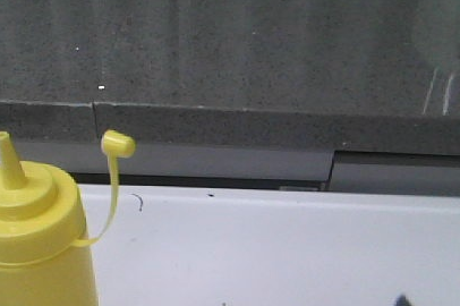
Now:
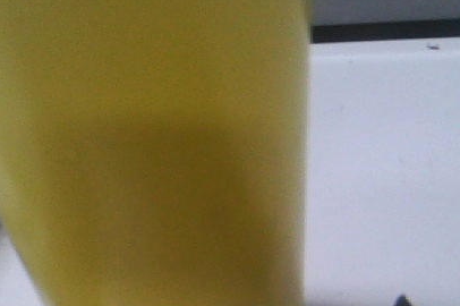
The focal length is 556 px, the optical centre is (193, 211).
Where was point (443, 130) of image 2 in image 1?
[201, 247]
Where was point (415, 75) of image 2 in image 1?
[197, 211]
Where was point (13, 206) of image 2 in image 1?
out of view
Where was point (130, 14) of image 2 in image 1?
[35, 275]
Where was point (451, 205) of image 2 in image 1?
[192, 290]
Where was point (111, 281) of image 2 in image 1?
out of view
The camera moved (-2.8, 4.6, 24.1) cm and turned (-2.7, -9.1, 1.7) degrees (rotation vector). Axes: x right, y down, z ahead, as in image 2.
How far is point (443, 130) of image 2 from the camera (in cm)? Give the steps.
Same point in image 1: (201, 247)
Lens distortion: small
Corrected for the turn = (201, 247) rotated by (2.7, 9.1, -1.7) degrees = (291, 219)
Shift in x = 291 - 443 = -152 px
Pixels from centre = 291 - 193 = 98 px
Depth = (focal length * move right - pixels from centre * move ahead) / shift = (556 * (-2.8) - 98 * 24.1) / (-152) = (-1556.8 - 2361.8) / (-152) = -3918.6 / (-152) = 25.8 cm
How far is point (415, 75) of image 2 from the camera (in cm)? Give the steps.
Same point in image 1: (197, 211)
Lens distortion: small
Corrected for the turn = (197, 211) rotated by (2.7, 9.1, -1.7) degrees = (286, 183)
Shift in x = 286 - 415 = -129 px
Pixels from centre = 286 - 193 = 93 px
Depth = (focal length * move right - pixels from centre * move ahead) / shift = (556 * (-2.8) - 93 * 24.1) / (-129) = (-1556.8 - 2241.3) / (-129) = -3798.1 / (-129) = 29.4 cm
